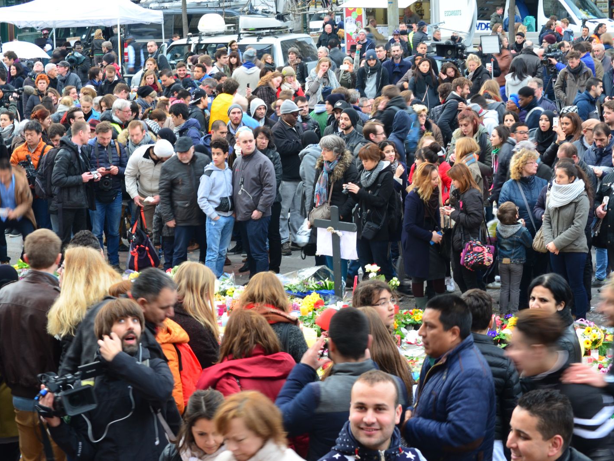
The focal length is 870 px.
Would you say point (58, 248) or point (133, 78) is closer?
point (58, 248)

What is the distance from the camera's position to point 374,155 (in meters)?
8.91

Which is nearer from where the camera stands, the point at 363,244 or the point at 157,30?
the point at 363,244

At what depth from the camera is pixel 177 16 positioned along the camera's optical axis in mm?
26820

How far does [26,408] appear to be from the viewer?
16.8 feet

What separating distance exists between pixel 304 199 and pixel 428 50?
12.6 m

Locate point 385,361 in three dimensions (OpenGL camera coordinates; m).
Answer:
(0.39, -0.66, -4.40)

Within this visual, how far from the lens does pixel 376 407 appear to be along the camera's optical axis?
137 inches

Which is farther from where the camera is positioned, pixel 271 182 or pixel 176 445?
pixel 271 182

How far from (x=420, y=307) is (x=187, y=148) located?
312 centimetres

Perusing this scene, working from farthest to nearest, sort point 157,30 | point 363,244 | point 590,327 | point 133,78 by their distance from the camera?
point 157,30 → point 133,78 → point 363,244 → point 590,327

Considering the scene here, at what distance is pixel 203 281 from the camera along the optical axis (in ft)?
17.4

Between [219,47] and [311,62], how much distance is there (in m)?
2.19

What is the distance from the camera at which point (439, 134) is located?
1155 centimetres

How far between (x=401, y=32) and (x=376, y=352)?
19.3m

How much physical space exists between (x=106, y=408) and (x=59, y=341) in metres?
1.15

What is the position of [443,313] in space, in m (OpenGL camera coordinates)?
(0.63, -0.38, -4.04)

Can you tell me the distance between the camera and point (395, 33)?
20.2m

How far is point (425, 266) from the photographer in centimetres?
874

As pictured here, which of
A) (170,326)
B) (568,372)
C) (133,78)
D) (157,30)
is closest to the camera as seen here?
(568,372)

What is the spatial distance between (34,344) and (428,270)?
15.1 feet

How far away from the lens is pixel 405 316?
7822 mm

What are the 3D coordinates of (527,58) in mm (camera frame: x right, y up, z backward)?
(3916, 3041, -15556)
